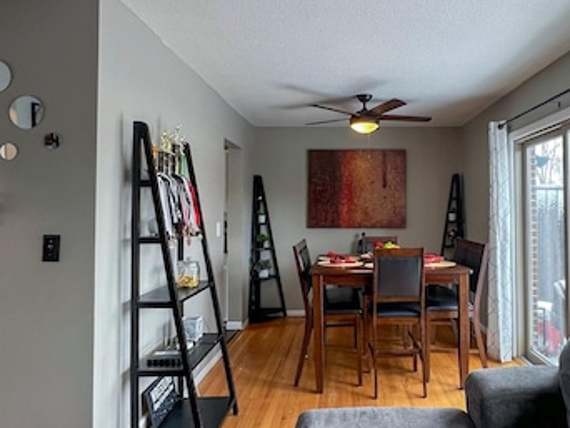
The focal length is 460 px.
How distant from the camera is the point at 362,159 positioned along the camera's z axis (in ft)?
17.9

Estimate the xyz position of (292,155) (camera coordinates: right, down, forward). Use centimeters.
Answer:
(13, -71, 563)

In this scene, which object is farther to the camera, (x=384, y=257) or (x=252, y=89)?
(x=252, y=89)

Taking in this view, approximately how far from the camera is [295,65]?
3219 millimetres

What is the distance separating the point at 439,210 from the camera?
212 inches

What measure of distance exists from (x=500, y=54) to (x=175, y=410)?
294 cm

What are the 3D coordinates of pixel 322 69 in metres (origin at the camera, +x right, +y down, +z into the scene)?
(0.28, -1.04, 3.27)

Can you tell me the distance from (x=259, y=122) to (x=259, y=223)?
1188 millimetres

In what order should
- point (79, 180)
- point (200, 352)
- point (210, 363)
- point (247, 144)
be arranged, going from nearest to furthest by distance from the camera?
1. point (79, 180)
2. point (200, 352)
3. point (210, 363)
4. point (247, 144)

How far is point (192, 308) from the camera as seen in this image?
3543mm

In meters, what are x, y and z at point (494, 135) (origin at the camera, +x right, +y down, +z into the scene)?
(1.80, -0.67, 3.73)

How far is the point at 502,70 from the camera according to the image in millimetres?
3138

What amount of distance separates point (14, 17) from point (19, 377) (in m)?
1.56

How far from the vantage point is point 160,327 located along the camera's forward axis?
9.48ft

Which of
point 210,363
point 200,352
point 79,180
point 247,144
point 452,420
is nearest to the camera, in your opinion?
point 452,420

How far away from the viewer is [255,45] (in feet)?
9.38

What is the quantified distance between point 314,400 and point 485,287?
209cm

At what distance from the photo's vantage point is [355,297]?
376 centimetres

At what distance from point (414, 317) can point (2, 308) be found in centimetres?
240

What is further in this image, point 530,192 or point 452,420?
point 530,192

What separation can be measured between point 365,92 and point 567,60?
1591 millimetres

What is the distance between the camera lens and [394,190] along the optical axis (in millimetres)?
5410

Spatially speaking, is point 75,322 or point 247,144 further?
point 247,144
